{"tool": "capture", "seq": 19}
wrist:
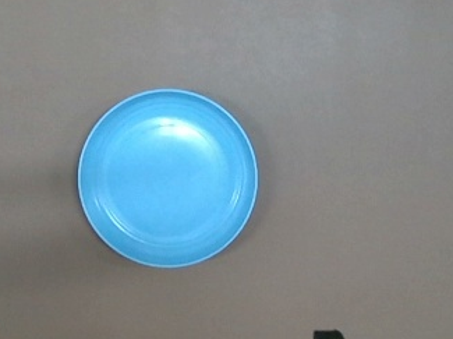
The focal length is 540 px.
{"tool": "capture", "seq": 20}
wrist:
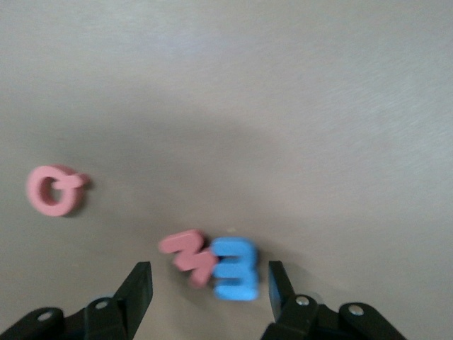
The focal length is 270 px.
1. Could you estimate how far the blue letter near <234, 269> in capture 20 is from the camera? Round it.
16 centimetres.
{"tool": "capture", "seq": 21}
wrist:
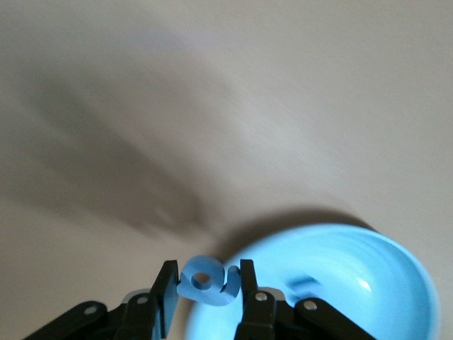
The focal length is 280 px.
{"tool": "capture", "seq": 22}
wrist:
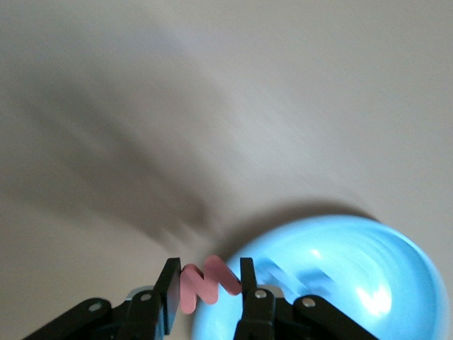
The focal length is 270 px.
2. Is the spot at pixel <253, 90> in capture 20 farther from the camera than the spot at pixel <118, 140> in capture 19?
No.
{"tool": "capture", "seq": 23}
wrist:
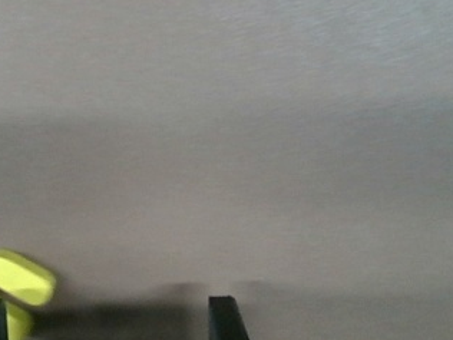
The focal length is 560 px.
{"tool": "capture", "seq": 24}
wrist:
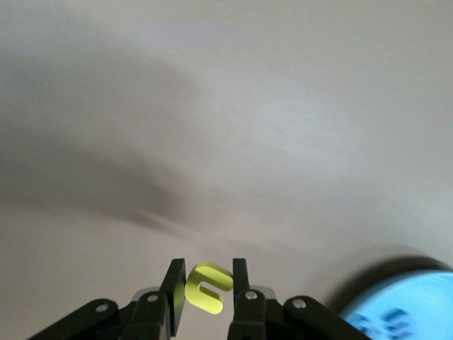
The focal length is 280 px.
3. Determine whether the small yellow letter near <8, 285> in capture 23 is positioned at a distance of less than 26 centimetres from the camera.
Yes.
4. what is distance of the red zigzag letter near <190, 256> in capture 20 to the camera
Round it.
16 centimetres.
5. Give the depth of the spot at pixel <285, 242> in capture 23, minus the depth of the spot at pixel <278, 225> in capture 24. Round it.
-7 centimetres.
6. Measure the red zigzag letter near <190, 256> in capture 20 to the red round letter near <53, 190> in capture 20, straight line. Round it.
10 centimetres.
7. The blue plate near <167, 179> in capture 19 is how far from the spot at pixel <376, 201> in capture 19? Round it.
24 centimetres.
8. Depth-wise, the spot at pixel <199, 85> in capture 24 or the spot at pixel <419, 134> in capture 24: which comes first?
The spot at pixel <199, 85> in capture 24.
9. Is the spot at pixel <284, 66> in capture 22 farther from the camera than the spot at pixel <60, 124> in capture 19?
No.
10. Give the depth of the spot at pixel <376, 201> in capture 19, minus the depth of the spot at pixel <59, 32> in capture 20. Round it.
47 centimetres.
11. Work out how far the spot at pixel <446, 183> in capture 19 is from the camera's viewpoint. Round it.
63 centimetres.
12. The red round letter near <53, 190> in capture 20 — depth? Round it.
18 centimetres.
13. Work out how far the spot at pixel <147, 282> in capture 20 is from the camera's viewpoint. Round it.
15 centimetres.
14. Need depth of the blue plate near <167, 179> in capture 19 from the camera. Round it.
61 centimetres.
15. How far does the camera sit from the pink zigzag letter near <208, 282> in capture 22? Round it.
16 centimetres.
